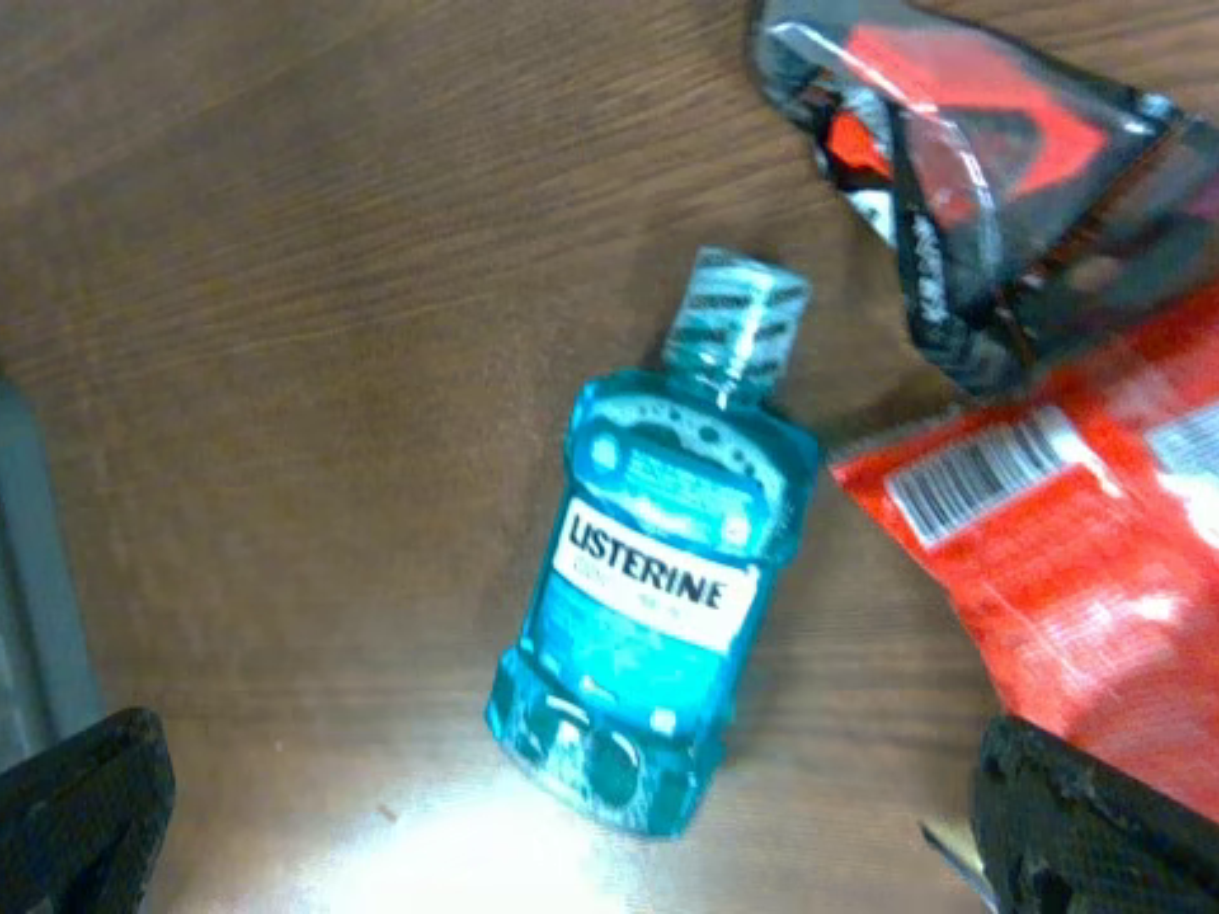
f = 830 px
Seen from the camera, the bottle at (689,468) lies at a depth of 22.1 cm.
The real-world width of the barcode at (956,486) is close to 1.8 cm.
The estimated length of the barcode at (956,486) is 4.2 cm.
